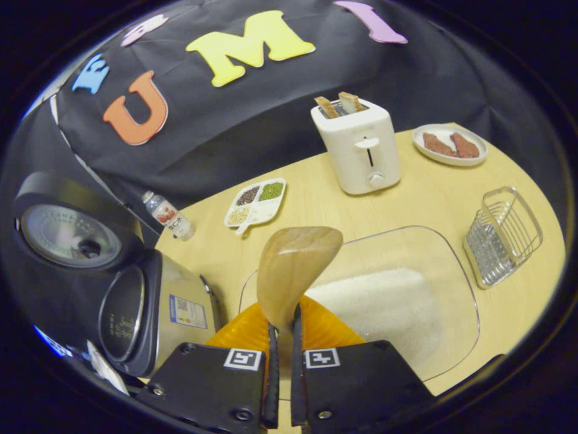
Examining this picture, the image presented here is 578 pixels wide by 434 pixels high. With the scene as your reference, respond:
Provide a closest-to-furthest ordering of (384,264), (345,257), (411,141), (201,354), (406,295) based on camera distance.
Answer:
(201,354) → (406,295) → (384,264) → (345,257) → (411,141)

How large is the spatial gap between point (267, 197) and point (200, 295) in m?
0.31

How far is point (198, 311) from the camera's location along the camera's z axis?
22.7cm

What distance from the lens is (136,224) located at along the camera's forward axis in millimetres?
217

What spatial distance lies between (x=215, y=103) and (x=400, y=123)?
0.65 m

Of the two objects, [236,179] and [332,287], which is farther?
[236,179]

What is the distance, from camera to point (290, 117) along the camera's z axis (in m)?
0.56

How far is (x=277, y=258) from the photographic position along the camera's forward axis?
3.19 inches

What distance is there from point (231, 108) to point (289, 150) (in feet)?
0.87

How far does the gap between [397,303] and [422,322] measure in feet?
0.16

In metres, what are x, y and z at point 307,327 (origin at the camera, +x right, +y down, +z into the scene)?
(0.011, 0.071, 0.093)

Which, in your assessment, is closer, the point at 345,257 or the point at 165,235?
the point at 345,257

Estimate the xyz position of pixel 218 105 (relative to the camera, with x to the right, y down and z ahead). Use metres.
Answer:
(-0.228, -0.424, 0.516)

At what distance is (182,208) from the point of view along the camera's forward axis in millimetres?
784

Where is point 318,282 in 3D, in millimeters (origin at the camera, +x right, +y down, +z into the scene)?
(46, 112, 278)

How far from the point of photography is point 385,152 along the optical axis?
0.915ft

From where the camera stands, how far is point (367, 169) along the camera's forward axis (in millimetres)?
304

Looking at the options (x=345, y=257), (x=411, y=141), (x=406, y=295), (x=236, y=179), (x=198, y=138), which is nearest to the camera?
(x=406, y=295)

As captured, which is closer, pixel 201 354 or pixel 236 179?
pixel 201 354

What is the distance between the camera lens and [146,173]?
0.64 meters

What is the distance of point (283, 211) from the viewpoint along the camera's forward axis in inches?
17.23

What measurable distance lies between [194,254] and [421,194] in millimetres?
547

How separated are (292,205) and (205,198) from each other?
482mm
